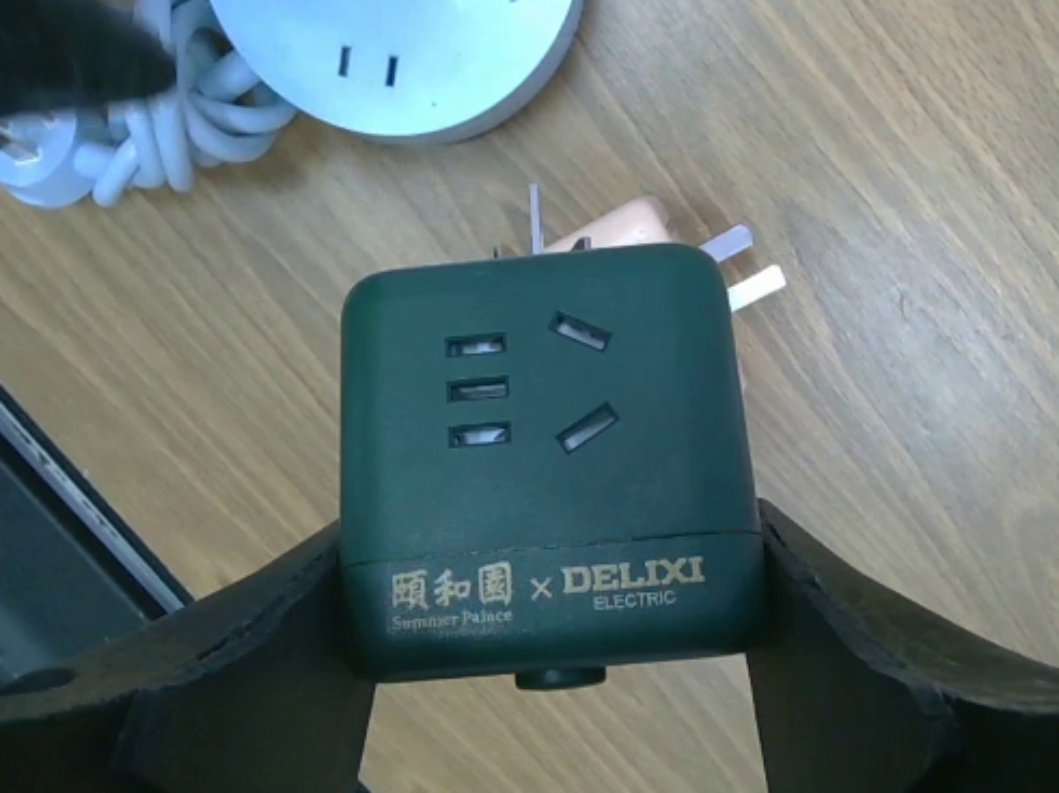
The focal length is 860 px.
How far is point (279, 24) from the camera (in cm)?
22.1
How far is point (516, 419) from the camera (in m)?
0.115
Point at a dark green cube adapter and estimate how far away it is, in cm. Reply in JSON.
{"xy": [551, 511], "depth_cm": 11.3}
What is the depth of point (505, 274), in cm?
12.1
